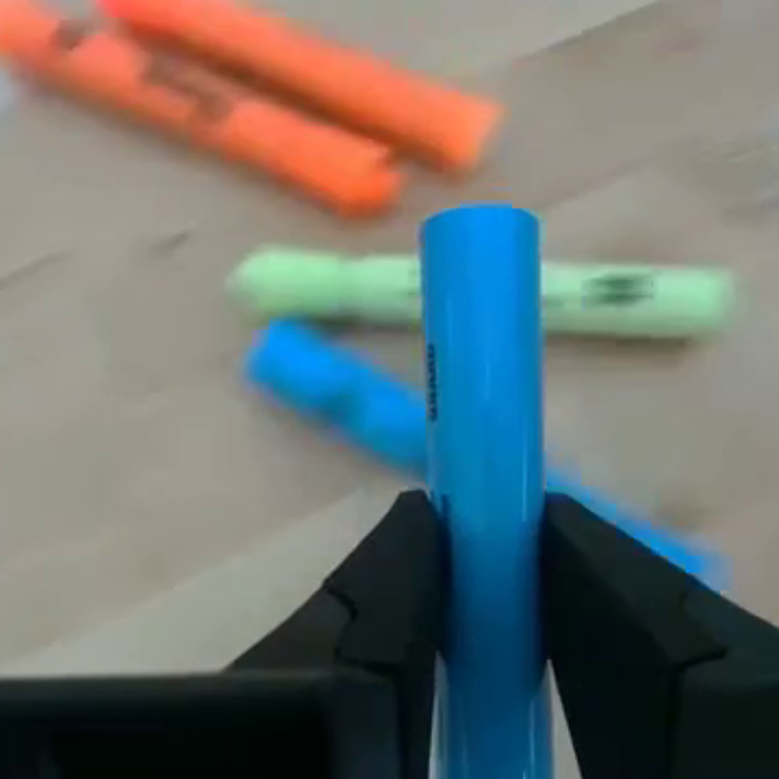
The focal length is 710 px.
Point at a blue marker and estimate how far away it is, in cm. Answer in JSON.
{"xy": [478, 391], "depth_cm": 9.8}
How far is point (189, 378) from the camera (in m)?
0.185
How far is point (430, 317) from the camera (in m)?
0.104
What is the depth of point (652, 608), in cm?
6.9
